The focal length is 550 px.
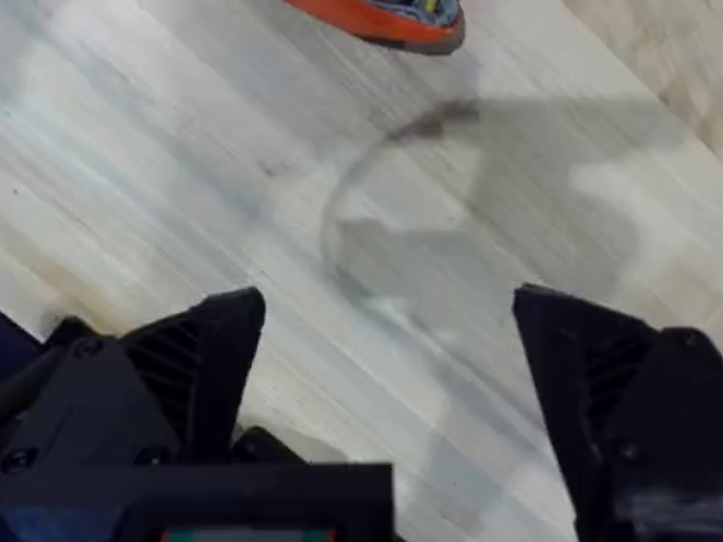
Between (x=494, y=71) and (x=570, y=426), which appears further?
(x=494, y=71)

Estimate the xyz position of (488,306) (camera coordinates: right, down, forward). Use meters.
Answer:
(0.094, 0.026, 0.403)

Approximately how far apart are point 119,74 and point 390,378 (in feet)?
0.970

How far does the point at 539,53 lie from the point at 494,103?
0.135 feet

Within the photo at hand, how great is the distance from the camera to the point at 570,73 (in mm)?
350

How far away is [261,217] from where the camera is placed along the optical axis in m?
0.407

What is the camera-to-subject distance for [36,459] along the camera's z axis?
0.373 feet

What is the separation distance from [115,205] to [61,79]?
94mm

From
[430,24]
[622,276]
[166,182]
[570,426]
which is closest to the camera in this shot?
[570,426]

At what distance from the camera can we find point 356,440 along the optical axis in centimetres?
45.0

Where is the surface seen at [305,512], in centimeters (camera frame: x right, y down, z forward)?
(-0.9, 4.1, 9.4)

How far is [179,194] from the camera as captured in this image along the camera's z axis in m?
0.410

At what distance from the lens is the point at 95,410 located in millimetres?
125

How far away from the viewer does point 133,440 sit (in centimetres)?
11.6

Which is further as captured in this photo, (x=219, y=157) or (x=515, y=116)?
(x=219, y=157)

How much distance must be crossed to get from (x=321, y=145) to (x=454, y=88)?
0.098 meters

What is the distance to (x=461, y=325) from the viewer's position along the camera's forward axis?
410mm

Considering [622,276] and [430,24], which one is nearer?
[430,24]

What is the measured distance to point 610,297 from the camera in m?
0.389

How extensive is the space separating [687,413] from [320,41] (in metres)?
0.331

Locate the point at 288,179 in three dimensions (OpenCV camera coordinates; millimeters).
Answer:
(-52, -65, 396)

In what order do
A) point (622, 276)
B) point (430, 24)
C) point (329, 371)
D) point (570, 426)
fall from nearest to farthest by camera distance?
point (570, 426), point (430, 24), point (622, 276), point (329, 371)

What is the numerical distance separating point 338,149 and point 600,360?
291 millimetres
